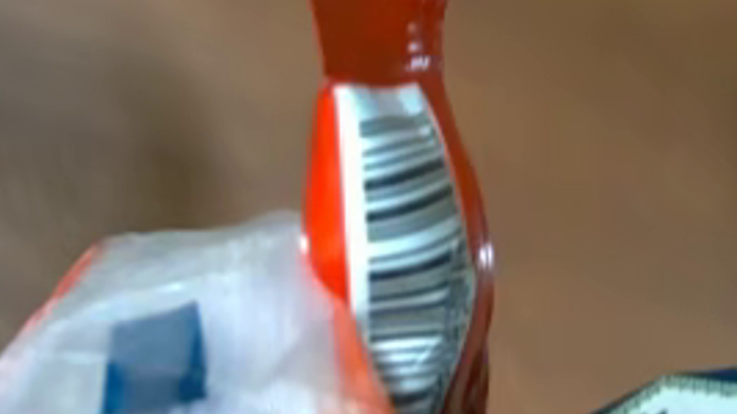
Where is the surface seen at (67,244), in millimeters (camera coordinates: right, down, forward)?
(-139, 17, 430)

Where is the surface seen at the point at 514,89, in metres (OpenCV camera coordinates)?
(0.081, -0.064, 0.485)

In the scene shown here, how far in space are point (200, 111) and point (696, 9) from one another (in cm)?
29.3

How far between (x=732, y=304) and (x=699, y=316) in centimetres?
2.1

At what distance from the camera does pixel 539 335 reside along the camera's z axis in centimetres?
45.0

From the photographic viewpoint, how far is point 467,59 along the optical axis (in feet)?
1.593

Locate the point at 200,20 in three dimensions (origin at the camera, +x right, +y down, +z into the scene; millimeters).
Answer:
(-85, -96, 469)

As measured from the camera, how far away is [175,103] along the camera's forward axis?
0.456m

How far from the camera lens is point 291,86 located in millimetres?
467

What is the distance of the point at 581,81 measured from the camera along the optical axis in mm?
492

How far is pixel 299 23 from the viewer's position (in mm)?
477

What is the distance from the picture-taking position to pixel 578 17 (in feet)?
1.650

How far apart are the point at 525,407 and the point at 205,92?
224 mm

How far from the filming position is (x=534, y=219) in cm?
46.7

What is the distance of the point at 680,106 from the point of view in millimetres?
497

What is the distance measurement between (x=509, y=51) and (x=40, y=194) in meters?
0.251
